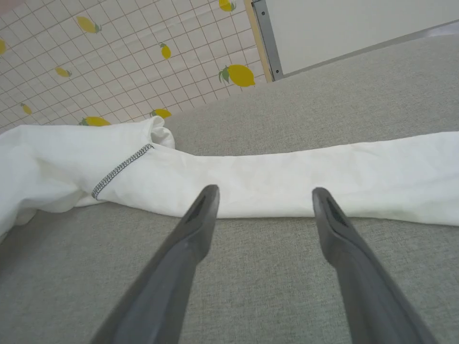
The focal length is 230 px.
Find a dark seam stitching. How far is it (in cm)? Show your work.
Location: (147, 147)
Opposite edges: (92, 196), (148, 143)
Size in the image = sqrt((148 - 92)^2 + (196 - 143)^2) = 77 px
True size: about 8.1 cm
Distance = focal length * true size / size in the image = 230 * 8.1 / 77 = 24.2 cm
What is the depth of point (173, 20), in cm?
69.6
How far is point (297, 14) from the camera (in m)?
0.85
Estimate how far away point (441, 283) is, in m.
0.13
